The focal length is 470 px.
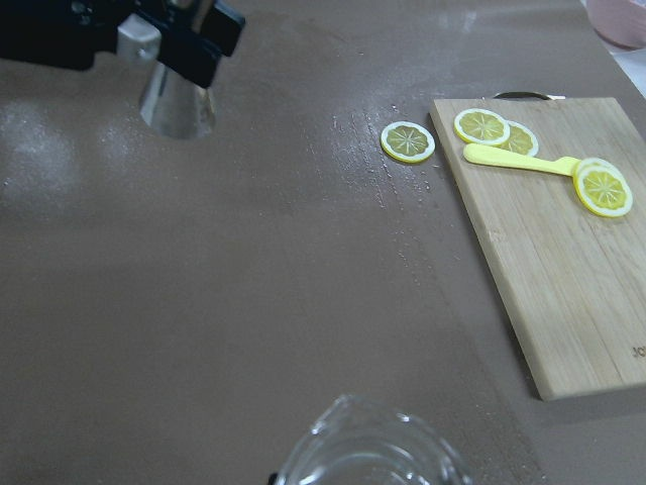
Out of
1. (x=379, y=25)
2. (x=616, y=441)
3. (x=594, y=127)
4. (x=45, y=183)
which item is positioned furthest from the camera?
(x=379, y=25)

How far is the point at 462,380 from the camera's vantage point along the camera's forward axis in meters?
0.37

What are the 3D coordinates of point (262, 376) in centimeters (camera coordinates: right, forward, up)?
(-4.6, 35.1, -10.2)

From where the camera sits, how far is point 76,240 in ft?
1.29

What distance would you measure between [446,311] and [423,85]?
299mm

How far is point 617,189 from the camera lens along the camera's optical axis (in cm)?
46.9

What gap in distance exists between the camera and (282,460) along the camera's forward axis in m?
0.32

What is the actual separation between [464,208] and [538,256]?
83 mm

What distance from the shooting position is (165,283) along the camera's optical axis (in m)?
0.38

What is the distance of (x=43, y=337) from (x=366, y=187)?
0.30 m

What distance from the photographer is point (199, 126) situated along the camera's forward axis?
25.8 cm

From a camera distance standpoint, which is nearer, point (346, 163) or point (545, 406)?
point (545, 406)

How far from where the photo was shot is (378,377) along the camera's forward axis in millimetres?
361

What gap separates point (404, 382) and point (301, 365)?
8.1cm

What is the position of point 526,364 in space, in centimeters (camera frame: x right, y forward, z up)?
(16.6, 38.3, -10.1)

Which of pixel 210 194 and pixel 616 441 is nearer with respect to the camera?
pixel 616 441

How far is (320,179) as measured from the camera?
463mm

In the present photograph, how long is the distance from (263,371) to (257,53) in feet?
1.26

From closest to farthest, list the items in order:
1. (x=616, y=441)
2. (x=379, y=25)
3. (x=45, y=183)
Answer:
(x=616, y=441) < (x=45, y=183) < (x=379, y=25)

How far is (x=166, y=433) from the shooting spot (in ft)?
1.05

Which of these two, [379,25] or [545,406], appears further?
[379,25]

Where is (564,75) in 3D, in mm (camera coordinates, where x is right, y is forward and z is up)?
(316, 613, 218)

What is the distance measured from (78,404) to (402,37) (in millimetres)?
551
